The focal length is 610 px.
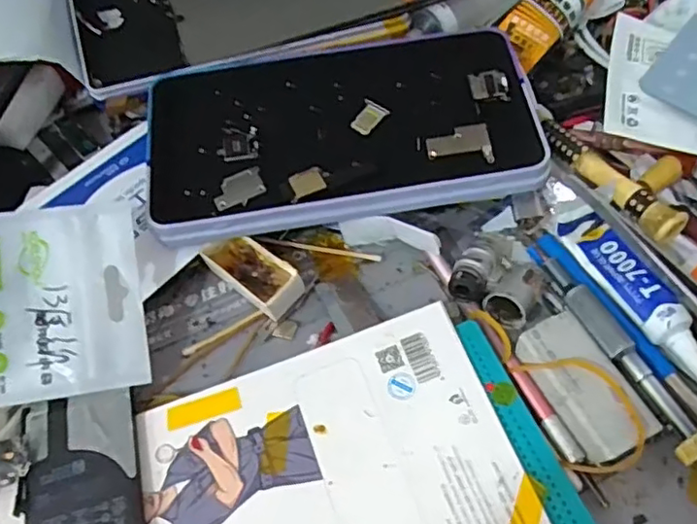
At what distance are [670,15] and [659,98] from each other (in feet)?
0.254

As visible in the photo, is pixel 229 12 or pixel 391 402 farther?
pixel 229 12

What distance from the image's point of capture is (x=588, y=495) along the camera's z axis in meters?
0.231

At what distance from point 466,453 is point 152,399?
134mm

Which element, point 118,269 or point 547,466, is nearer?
point 547,466

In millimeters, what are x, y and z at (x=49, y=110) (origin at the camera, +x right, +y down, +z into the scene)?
(-165, -84, 347)

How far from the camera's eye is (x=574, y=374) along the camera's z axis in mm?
243

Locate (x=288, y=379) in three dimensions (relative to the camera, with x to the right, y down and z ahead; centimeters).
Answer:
(-2.5, 5.0, 26.0)

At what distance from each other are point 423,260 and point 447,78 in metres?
0.096

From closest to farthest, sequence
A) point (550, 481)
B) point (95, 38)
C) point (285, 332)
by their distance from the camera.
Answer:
point (550, 481) < point (285, 332) < point (95, 38)

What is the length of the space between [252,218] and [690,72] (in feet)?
0.762

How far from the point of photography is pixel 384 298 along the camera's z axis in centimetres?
29.0

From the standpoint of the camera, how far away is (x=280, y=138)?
0.307m

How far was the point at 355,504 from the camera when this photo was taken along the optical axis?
0.755ft

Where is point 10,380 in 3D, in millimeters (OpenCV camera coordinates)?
(-138, 49, 253)

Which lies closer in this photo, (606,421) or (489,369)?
(606,421)

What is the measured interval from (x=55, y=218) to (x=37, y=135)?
0.099 meters

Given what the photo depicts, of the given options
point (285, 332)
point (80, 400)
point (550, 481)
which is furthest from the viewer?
point (285, 332)

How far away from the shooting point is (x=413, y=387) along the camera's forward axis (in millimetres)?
254

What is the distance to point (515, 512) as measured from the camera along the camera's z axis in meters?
0.224

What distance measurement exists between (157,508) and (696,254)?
0.847ft

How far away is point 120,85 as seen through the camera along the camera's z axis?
0.333 meters

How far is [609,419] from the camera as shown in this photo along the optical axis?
0.763 feet
